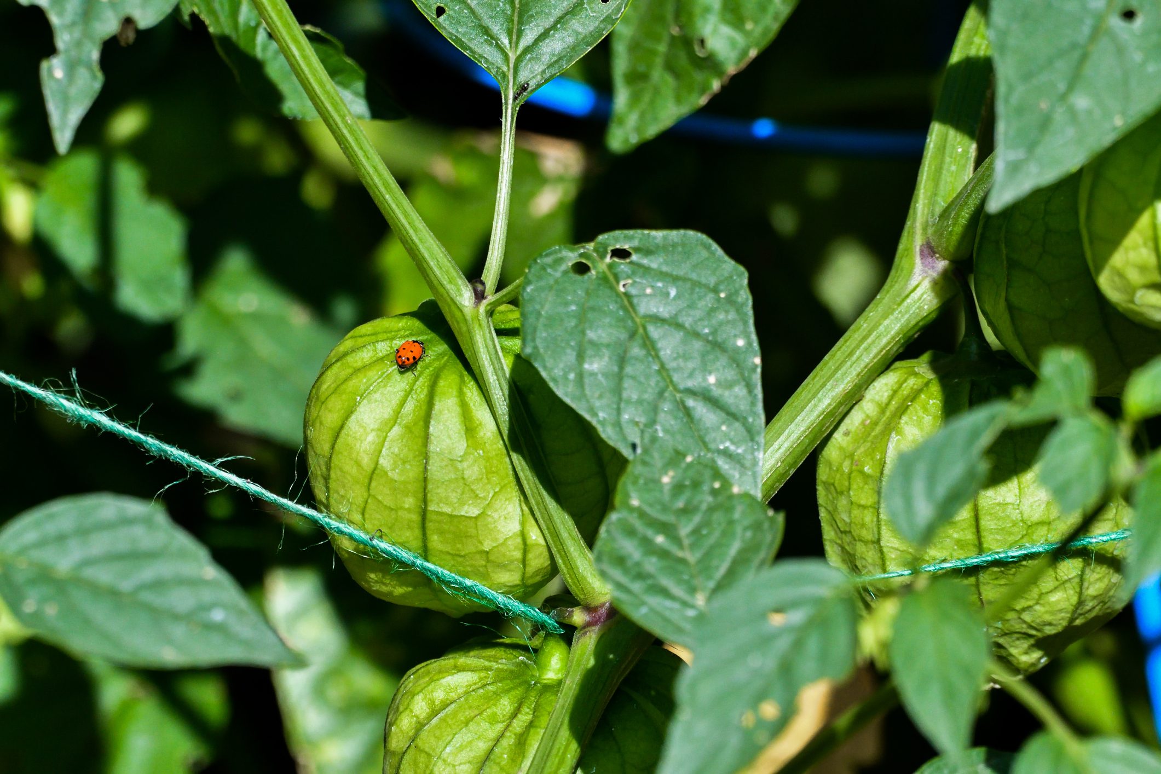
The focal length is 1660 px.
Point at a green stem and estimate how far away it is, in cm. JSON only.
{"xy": [531, 465], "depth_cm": 29.7}
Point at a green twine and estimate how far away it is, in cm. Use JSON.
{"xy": [1002, 555], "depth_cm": 30.1}
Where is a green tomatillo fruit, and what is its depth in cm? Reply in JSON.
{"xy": [980, 521], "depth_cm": 30.6}
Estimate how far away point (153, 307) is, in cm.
41.4
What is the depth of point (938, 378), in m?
0.320
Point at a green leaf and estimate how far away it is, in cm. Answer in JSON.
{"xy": [651, 345], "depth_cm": 27.8}
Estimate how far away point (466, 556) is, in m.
0.310
